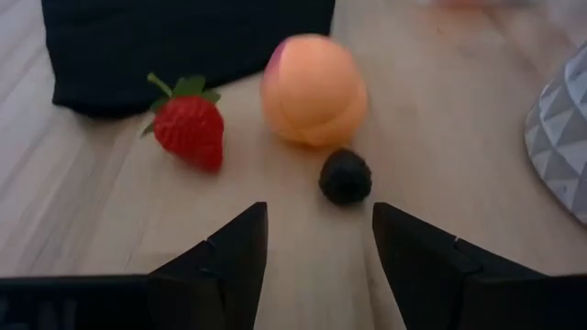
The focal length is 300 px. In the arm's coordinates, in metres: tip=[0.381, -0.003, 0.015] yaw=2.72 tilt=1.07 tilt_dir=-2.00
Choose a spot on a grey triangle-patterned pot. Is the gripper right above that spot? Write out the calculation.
Grey triangle-patterned pot: at (560, 137)
Going straight down, the gripper lands at: (318, 244)
Gap right in the image ≈ 0.106 m
Gap up in the image ≈ 0.038 m
Image right, in the arm's axes = (cos(yaw), sin(yaw)) = (cos(2.72), sin(2.72)) = (-0.912, 0.409)
Image up, in the arm's axes = (-sin(yaw), cos(yaw)) = (-0.409, -0.912)
Move = gap right * image right + gap up * image up = 0.106 * (-0.912, 0.409) + 0.038 * (-0.409, -0.912) = (-0.112, 0.009) m
Goal = tip + move = (0.381, -0.003) + (-0.112, 0.009) = (0.269, 0.006) m
Distance to move = sqrt((-0.112)^2 + 0.009^2) = 0.112 m
Lined up (within 0.02 m)? 0.112 >= 0.02, so no
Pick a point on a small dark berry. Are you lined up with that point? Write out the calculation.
Small dark berry: at (346, 177)
Going straight down, the gripper lands at: (318, 244)
Gap right in the image ≈ 0.010 m
Gap up in the image ≈ 0.021 m
Image right, in the arm's axes = (cos(yaw), sin(yaw)) = (cos(2.72), sin(2.72)) = (-0.912, 0.409)
Image up, in the arm's axes = (-sin(yaw), cos(yaw)) = (-0.409, -0.912)
Move = gap right * image right + gap up * image up = 0.010 * (-0.912, 0.409) + 0.021 * (-0.409, -0.912) = (-0.018, -0.015) m
Goal = tip + move = (0.381, -0.003) + (-0.018, -0.015) = (0.363, -0.018) m
Distance to move = sqrt((-0.018)^2 + (-0.015)^2) = 0.023 m
Lined up (within 0.02 m)? 0.023 >= 0.02, so no
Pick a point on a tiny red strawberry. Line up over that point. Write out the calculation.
Tiny red strawberry: at (188, 131)
Going straight down, the gripper lands at: (318, 244)
Gap right in the image ≈ -0.059 m
Gap up in the image ≈ 0.041 m
Image right, in the arm's axes = (cos(yaw), sin(yaw)) = (cos(2.72), sin(2.72)) = (-0.912, 0.409)
Image up, in the arm's axes = (-sin(yaw), cos(yaw)) = (-0.409, -0.912)
Move = gap right * image right + gap up * image up = -0.059 * (-0.912, 0.409) + 0.041 * (-0.409, -0.912) = (0.037, -0.062) m
Goal = tip + move = (0.381, -0.003) + (0.037, -0.062) = (0.418, -0.065) m
Distance to move = sqrt(0.037^2 + (-0.062)^2) = 0.072 m
Lined up already (within 0.02 m)? 0.072 >= 0.02, so no
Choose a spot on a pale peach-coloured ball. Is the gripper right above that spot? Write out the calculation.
Pale peach-coloured ball: at (313, 89)
Going straight down, the gripper lands at: (318, 244)
Gap right in the image ≈ -0.004 m
Gap up in the image ≈ 0.049 m
Image right, in the arm's axes = (cos(yaw), sin(yaw)) = (cos(2.72), sin(2.72)) = (-0.912, 0.409)
Image up, in the arm's axes = (-sin(yaw), cos(yaw)) = (-0.409, -0.912)
Move = gap right * image right + gap up * image up = -0.004 * (-0.912, 0.409) + 0.049 * (-0.409, -0.912) = (-0.016, -0.046) m
Goal = tip + move = (0.381, -0.003) + (-0.016, -0.046) = (0.365, -0.049) m
Distance to move = sqrt((-0.016)^2 + (-0.046)^2) = 0.049 m
Lined up (within 0.02 m)? 0.049 >= 0.02, so no
